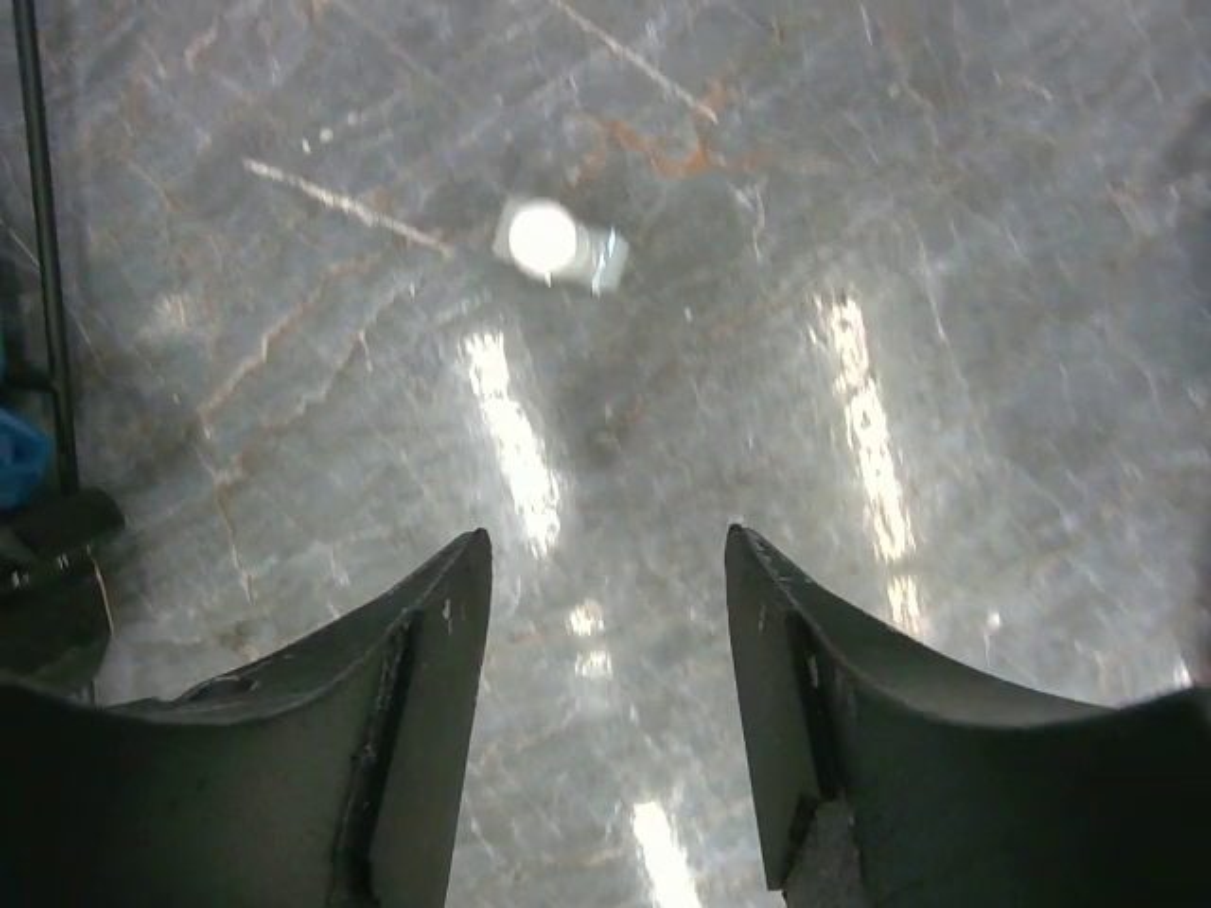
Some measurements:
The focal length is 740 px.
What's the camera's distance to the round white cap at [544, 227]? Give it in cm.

About 16.4 centimeters

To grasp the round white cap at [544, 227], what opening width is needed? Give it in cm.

About 1.5 centimeters

